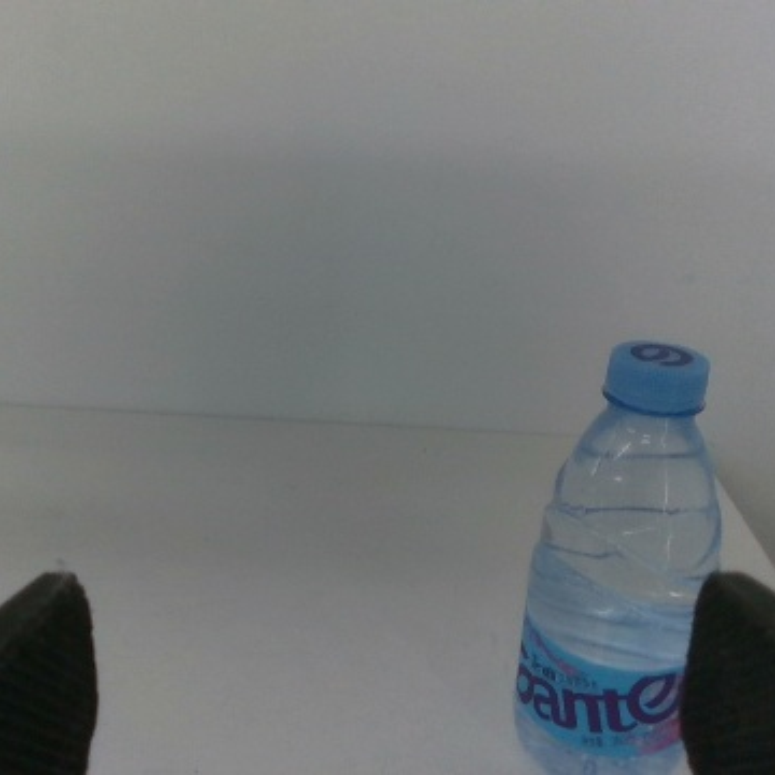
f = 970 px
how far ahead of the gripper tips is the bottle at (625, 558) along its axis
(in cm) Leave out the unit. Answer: 18.5
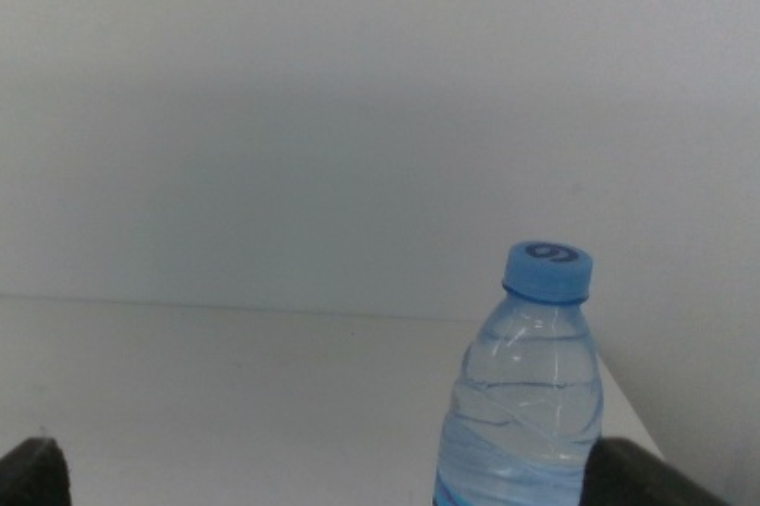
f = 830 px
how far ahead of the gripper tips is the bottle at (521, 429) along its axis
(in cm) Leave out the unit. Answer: 18.6
